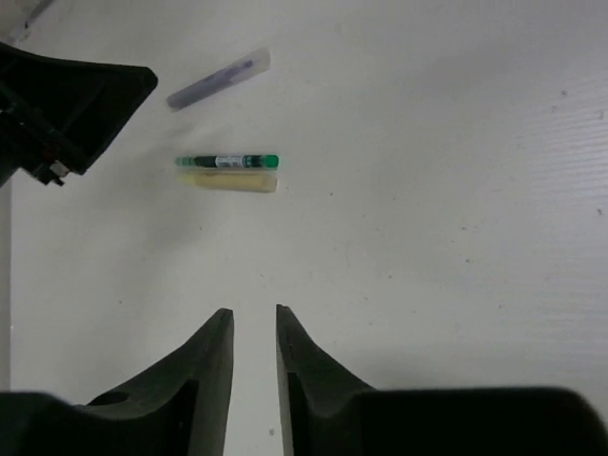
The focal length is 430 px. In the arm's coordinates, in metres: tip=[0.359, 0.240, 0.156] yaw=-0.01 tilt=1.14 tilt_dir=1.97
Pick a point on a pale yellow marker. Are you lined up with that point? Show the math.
Pale yellow marker: pixel (263, 183)
Going straight down, the gripper lands at: (409, 310)
Error right in the picture ≈ -0.100 m
Error up in the picture ≈ 0.094 m
Picture right, in the arm's axes = (cos(yaw), sin(yaw)) = (cos(-0.01), sin(-0.01)) = (1.000, -0.010)
Picture up, in the arm's axes = (-sin(yaw), cos(yaw)) = (0.010, 1.000)
Move = error right × picture right + error up × picture up = -0.100 × (1.000, -0.010) + 0.094 × (0.010, 1.000) = (-0.099, 0.095) m
New position = tip + move = (0.359, 0.240) + (-0.099, 0.095) = (0.260, 0.335) m
Distance to move = √((-0.099)² + 0.095²) = 0.137 m
Lined up (within 0.02 m)? 0.137 ≥ 0.02, so no
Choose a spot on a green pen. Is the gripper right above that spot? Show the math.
Green pen: pixel (228, 160)
Going straight down, the gripper lands at: (409, 310)
Error right in the picture ≈ -0.132 m
Error up in the picture ≈ 0.118 m
Picture right, in the arm's axes = (cos(yaw), sin(yaw)) = (cos(-0.01), sin(-0.01)) = (1.000, -0.010)
Picture up, in the arm's axes = (-sin(yaw), cos(yaw)) = (0.010, 1.000)
Move = error right × picture right + error up × picture up = -0.132 × (1.000, -0.010) + 0.118 × (0.010, 1.000) = (-0.131, 0.119) m
New position = tip + move = (0.359, 0.240) + (-0.131, 0.119) = (0.228, 0.359) m
Distance to move = √((-0.131)² + 0.119²) = 0.177 m
Lined up (within 0.02 m)? 0.177 ≥ 0.02, so no
